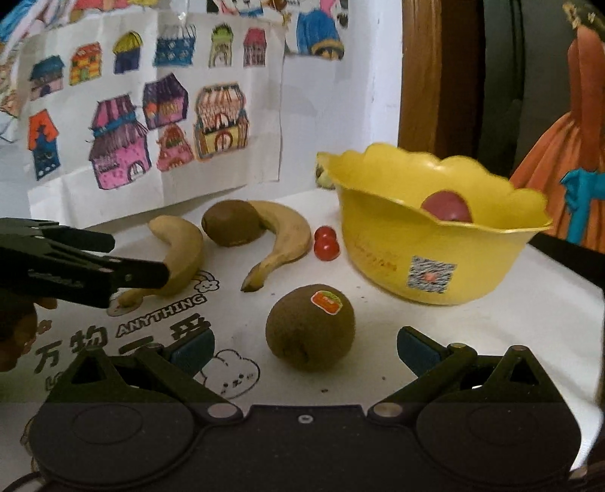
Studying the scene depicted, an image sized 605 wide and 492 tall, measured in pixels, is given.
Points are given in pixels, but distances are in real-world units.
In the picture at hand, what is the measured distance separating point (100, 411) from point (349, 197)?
18.9 cm

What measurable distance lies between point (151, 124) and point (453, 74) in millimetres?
514

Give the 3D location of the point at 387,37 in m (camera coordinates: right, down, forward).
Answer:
(0.158, -0.430, 0.400)

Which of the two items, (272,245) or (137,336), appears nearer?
(137,336)

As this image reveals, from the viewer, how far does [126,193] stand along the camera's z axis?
289 mm

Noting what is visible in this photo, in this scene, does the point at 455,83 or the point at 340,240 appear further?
the point at 455,83

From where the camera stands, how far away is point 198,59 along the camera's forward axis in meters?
0.272

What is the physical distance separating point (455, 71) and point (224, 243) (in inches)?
20.27

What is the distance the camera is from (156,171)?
302 mm

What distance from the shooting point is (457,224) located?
0.144 metres

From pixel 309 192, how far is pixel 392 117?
0.751 ft

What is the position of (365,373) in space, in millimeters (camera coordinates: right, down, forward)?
(40, 75, 176)

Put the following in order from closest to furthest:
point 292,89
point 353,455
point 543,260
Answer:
1. point 353,455
2. point 543,260
3. point 292,89

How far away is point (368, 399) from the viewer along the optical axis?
0.159 metres

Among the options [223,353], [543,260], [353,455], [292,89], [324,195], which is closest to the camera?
[353,455]

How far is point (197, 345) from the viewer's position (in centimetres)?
10.7

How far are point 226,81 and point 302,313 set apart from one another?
324mm

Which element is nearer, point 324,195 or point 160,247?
point 160,247

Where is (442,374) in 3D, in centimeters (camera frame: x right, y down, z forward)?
(3.8, 3.2, 6.8)

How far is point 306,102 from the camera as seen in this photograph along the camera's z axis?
407mm

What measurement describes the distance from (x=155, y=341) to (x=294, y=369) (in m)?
0.110

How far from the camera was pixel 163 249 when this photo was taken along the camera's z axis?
0.304m

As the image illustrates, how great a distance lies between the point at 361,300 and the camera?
0.787 feet
